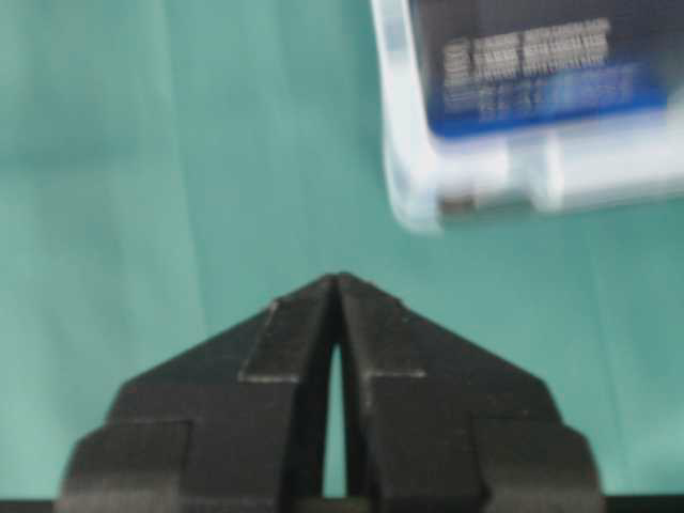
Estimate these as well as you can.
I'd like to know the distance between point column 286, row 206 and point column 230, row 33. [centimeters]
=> 12.1 cm
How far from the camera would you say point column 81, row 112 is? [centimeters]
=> 46.0 cm
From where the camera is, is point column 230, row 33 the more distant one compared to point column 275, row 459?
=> yep
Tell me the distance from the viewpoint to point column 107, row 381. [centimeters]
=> 44.6 cm
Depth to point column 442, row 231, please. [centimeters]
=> 43.8 cm
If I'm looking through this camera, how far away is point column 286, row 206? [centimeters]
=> 44.6 cm
